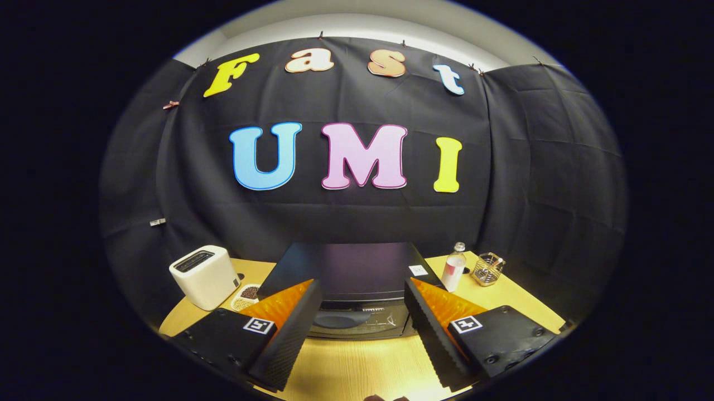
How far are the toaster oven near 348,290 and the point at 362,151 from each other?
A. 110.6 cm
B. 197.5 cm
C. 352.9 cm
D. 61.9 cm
D. 61.9 cm
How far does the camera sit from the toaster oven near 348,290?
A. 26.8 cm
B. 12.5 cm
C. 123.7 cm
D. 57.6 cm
A. 26.8 cm
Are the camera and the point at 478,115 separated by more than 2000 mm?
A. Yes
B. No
B. No
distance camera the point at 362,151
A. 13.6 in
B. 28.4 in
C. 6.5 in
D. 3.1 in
B. 28.4 in
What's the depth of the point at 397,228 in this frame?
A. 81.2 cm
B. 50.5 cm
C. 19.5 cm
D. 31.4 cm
A. 81.2 cm
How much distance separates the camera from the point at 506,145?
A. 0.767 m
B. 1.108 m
A. 0.767 m
